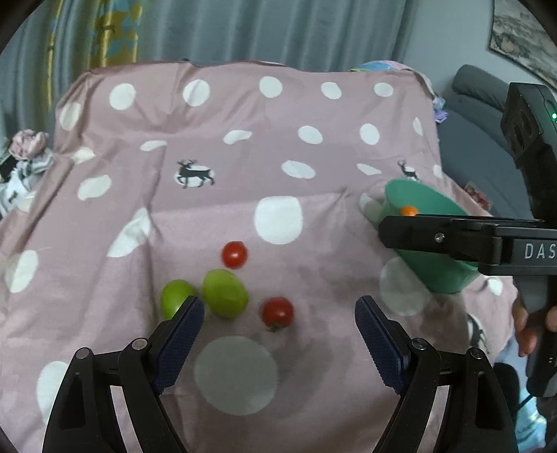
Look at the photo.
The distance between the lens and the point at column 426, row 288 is 208 millimeters.
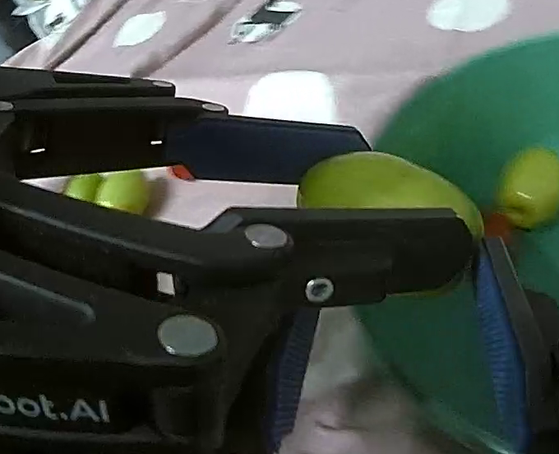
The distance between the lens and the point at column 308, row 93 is 334 millimeters.
